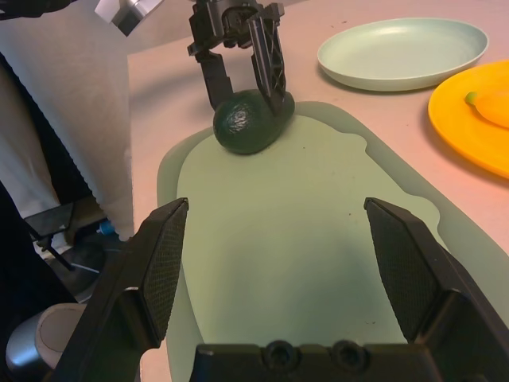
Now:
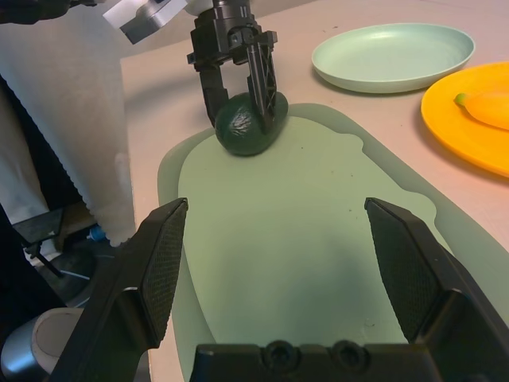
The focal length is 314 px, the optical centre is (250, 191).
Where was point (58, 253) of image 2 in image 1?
[69, 246]
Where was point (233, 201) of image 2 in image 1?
[231, 202]
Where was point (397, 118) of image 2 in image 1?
[403, 118]
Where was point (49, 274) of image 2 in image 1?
[60, 267]
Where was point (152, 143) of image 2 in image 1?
[154, 141]
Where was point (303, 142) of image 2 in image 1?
[305, 142]
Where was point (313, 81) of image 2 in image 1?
[319, 78]
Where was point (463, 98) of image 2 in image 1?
[473, 97]
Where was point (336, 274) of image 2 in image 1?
[332, 280]
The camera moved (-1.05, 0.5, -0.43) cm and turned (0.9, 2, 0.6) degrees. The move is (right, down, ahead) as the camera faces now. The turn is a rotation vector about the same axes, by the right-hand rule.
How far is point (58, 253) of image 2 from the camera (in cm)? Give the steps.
Match in image 1: (69, 246)
Lens distortion: small
With the camera's turn undone = (69, 246) rotated by (-0.9, -2, -0.6) degrees = (54, 254)
Parallax in x = 54 - 58 = -4 px, too small to triangulate
Estimated depth ≈ 115.8 cm
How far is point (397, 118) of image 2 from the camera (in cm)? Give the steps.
Match in image 1: (403, 118)
Lens distortion: small
With the camera's turn undone = (403, 118) rotated by (-0.9, -2, -0.6) degrees = (388, 123)
Parallax in x = 388 - 397 = -9 px, too small to triangulate
Estimated depth ≈ 33.7 cm
